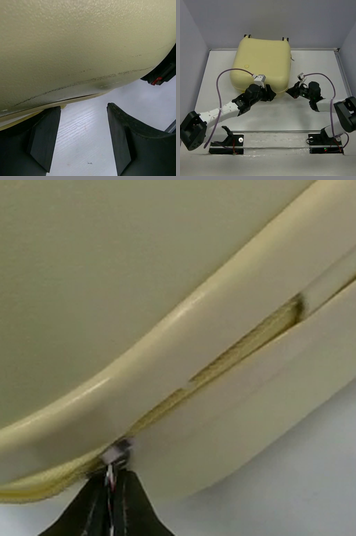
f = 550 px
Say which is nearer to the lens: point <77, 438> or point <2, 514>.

Point <77, 438>

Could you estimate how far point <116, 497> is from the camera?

119 mm

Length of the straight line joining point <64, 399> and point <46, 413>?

4 mm

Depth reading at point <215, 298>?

98 mm

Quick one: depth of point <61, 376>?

99 mm

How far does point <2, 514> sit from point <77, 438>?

168 mm

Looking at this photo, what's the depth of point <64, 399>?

103 mm

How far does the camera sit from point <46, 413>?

103 mm

